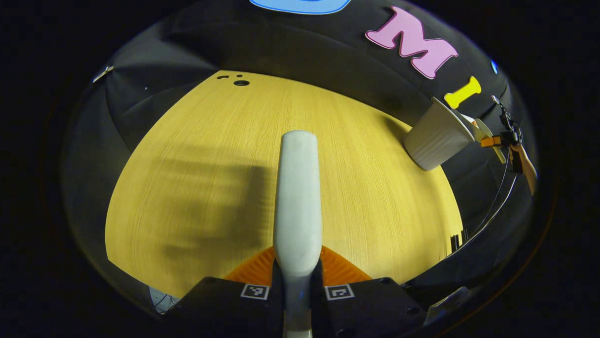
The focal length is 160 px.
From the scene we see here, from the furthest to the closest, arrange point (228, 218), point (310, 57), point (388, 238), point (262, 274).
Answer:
point (310, 57)
point (388, 238)
point (228, 218)
point (262, 274)

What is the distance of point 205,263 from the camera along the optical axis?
0.145 metres

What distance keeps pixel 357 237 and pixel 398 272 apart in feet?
0.477

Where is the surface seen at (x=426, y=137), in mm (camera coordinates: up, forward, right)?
(126, 410, 434)

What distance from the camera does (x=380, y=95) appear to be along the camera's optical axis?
0.558 m

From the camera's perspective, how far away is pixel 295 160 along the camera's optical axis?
0.435 feet

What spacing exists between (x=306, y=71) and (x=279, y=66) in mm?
107

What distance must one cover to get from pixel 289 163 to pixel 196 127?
269 millimetres

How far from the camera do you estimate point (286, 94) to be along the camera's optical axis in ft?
1.506

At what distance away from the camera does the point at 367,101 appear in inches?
24.00

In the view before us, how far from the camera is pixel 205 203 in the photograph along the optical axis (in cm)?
19.8

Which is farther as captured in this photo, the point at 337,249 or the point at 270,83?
the point at 270,83

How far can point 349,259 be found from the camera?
21.1cm

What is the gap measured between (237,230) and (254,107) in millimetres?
329

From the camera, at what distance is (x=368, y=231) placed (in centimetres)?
25.3

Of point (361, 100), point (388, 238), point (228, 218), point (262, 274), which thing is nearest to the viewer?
point (262, 274)

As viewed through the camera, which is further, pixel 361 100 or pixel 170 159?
pixel 361 100

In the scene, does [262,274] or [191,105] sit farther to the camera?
[191,105]

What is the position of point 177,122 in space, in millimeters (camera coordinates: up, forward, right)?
(125, 266, -275)

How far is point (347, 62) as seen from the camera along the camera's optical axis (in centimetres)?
43.1

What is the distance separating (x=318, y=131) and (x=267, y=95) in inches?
8.36

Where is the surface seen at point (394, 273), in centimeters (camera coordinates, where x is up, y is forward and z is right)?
(-23.0, 20.5, 19.0)

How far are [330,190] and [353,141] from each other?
0.194m
